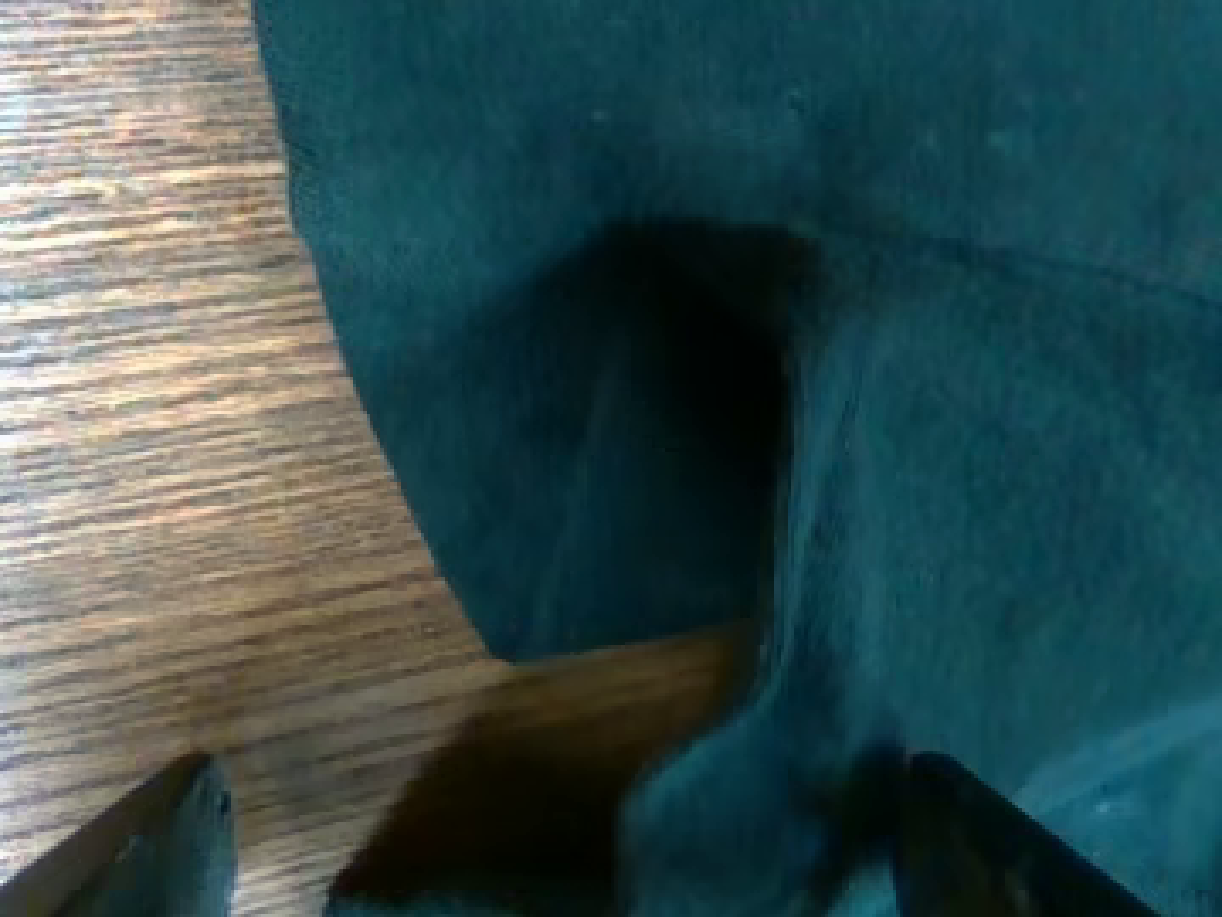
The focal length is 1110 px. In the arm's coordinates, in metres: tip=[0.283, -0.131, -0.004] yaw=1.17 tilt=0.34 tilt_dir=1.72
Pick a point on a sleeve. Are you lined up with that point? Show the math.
Sleeve: at (656, 837)
Spot straight below the gripper: (527, 738)
Offset right in the image ≈ 0.013 m
Offset up in the image ≈ -0.012 m
Image right, in the arm's axes = (cos(yaw), sin(yaw)) = (cos(1.17), sin(1.17)) = (0.390, 0.921)
Image up, in the arm's axes = (-sin(yaw), cos(yaw)) = (-0.921, 0.390)
Move = offset right · image right + offset up · image up = 0.013 · (0.390, 0.921) + (-0.012) · (-0.921, 0.390) = (0.016, 0.007) m
New position = tip + move = (0.283, -0.131) + (0.016, 0.007) = (0.299, -0.124) m
Distance to move = √(0.016² + 0.007²) = 0.017 m
Lined up (within 0.02 m)? 0.017 < 0.02, so yes
